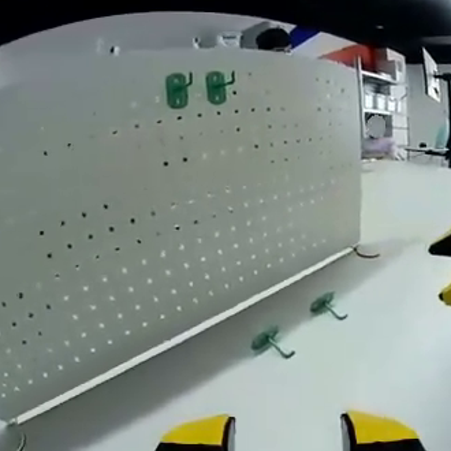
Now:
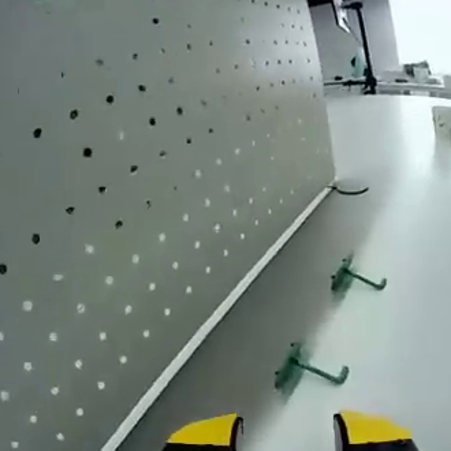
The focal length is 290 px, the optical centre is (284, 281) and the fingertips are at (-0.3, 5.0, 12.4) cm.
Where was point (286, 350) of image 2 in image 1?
[267, 334]
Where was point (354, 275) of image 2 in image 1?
[328, 308]
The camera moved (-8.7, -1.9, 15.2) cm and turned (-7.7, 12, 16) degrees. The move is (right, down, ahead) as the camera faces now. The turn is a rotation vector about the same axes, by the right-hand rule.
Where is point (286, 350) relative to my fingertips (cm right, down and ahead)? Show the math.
Match in image 1: (267, 334)
Lens distortion: small
With the camera's turn undone = (267, 334) rotated by (7.7, -12, -16) degrees = (216, 307)
Shift in x = 216 - 286 = -70 px
Pixels from centre = 216 - 284 = -68 px
Depth = (focal length * move right - pixels from centre * move ahead) / shift = (290 * (-8.7) - (-68) * 15.2) / (-70) = (-2523 - (-1033.6)) / (-70) = -1489.4 / (-70) = 21.3 cm
Right of the camera = (x - centre x) * depth / focal length = (286 - 284) * 21.3 / 290 = 0.1 cm
Down from the camera = (y - centre y) * depth / focal length = (350 - 281) * 21.3 / 290 = 5.1 cm
Offset = (right, down, depth) - fingertips = (0.1, 5.1, 21.3) - (-0.3, 5.0, 12.4) = (0.4, 0.1, 8.9) cm
Between the fingers? no
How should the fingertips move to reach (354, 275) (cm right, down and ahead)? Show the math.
Match in image 1: (328, 308)
Lens distortion: small
With the camera's turn undone = (328, 308) rotated by (7.7, -12, -16) degrees = (268, 265)
Shift in x = 268 - 354 = -86 px
Pixels from centre = 268 - 284 = -16 px
Depth = (focal length * move right - pixels from centre * move ahead) / shift = (290 * (-8.7) - (-16) * 15.2) / (-86) = (-2523 - (-243.2)) / (-86) = -2279.8 / (-86) = 26.5 cm
Right of the camera = (x - centre x) * depth / focal length = (354 - 284) * 26.5 / 290 = 6.4 cm
Down from the camera = (y - centre y) * depth / focal length = (275 - 281) * 26.5 / 290 = -0.5 cm
Offset = (right, down, depth) - fingertips = (6.4, -0.5, 26.5) - (-0.3, 5.0, 12.4) = (6.7, -5.5, 14.1) cm
Between the fingers? no
